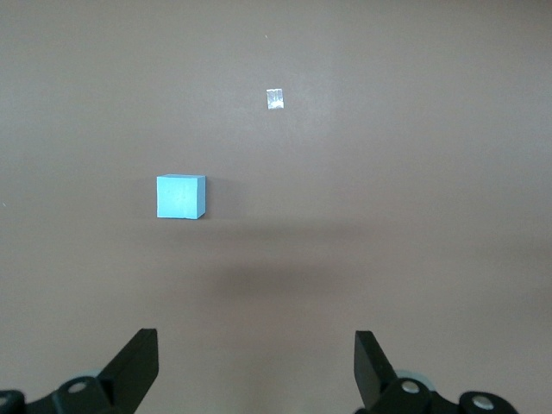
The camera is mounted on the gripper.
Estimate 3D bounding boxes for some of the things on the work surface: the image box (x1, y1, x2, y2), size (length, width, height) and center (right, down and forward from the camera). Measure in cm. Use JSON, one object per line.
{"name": "light blue cube", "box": [157, 174, 206, 219], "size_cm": [6.7, 6.4, 5.3], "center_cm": [-14.1, -1.9, 52.2]}

